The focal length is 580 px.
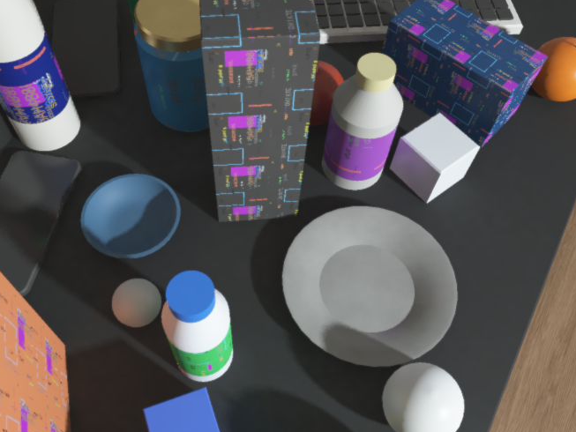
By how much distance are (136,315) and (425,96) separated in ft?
1.158

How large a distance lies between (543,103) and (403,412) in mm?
383

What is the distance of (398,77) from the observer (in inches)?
23.33

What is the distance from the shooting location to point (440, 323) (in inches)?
18.29

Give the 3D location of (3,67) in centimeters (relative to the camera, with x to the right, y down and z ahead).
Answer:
(-22.8, -11.9, 45.5)

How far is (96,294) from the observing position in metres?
0.477

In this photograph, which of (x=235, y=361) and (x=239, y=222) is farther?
(x=239, y=222)

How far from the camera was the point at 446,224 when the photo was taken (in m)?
0.531

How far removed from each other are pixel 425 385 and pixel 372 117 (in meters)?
0.208

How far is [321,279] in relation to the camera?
1.611 ft

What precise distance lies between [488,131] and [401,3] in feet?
0.661

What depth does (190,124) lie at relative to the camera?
55.4 centimetres

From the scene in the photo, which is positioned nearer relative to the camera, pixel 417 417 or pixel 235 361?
pixel 417 417

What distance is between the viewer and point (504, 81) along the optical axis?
0.518 meters

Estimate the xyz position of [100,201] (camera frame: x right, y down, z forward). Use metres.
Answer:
(-0.167, -0.013, 0.507)

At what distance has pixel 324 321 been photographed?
18.33 inches
